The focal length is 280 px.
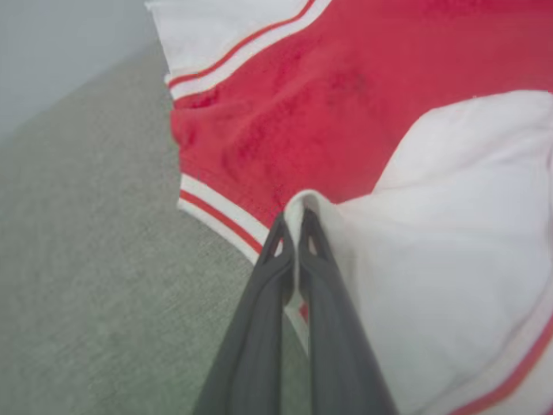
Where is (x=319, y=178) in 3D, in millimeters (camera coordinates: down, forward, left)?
(-14, 129, -21)

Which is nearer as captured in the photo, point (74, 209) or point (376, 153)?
point (376, 153)

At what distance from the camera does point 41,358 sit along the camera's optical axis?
12.8 centimetres

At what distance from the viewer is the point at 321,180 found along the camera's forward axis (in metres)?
0.13

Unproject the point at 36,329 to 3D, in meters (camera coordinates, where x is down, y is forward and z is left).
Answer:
(0.056, 0.136, 0.109)

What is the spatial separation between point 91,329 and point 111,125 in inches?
5.22

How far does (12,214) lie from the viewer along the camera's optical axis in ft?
0.59

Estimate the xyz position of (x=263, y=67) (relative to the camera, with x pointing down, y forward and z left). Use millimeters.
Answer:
(-86, 169, 8)

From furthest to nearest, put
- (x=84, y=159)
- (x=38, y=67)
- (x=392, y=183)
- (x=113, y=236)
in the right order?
(x=38, y=67), (x=84, y=159), (x=113, y=236), (x=392, y=183)

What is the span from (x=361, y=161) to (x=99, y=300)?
13.6 centimetres

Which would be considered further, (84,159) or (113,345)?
(84,159)

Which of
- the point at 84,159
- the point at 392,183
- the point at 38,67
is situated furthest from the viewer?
the point at 38,67

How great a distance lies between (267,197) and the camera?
131 mm

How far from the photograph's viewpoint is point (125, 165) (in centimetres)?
17.1

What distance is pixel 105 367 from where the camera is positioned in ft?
0.39

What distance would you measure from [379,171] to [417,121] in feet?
0.11

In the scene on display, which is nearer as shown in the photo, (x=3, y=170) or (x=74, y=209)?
(x=74, y=209)

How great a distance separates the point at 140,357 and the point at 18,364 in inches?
2.43

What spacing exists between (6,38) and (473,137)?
1.575 ft

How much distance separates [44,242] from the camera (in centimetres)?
16.0

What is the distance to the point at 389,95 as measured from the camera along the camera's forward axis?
0.14 meters

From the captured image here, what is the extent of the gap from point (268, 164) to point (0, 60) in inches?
16.16

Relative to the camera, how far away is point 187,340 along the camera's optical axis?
116mm
